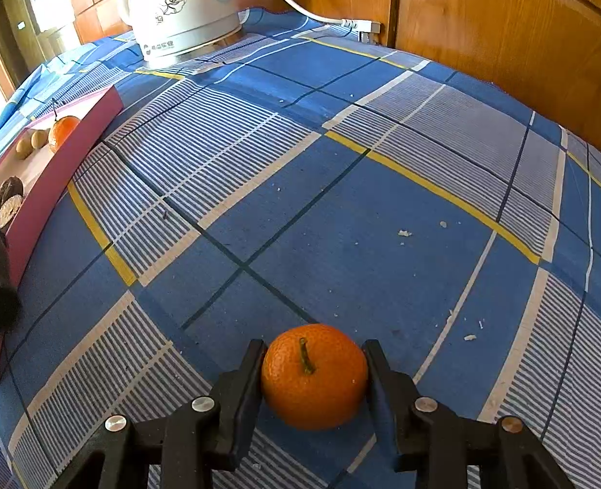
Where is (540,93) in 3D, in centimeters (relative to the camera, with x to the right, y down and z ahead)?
(27.5, -18.6, 23.1)

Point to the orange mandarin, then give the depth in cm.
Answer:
[314,383], 8.6 cm

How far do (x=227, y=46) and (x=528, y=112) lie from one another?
37.1cm

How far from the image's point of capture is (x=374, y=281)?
13.8 centimetres

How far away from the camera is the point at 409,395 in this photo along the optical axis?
0.256 feet

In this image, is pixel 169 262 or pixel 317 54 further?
pixel 317 54

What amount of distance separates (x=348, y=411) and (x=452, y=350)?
0.061 m

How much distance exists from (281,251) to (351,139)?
9.9 cm

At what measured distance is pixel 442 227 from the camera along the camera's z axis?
0.152m

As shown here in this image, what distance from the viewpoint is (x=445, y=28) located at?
0.861ft

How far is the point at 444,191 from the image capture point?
0.167 m

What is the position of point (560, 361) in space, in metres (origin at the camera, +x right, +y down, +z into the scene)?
(0.137, 0.058, 0.103)

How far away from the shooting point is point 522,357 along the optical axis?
10.9cm

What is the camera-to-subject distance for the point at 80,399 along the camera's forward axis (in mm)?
104

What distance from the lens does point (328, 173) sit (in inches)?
7.01

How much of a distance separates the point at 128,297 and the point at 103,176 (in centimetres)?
11.5

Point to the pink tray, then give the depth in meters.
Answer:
[76, 130], 0.195 meters

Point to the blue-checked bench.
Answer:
(368,200)

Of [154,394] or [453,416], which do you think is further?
[154,394]

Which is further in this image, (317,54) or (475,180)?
(317,54)
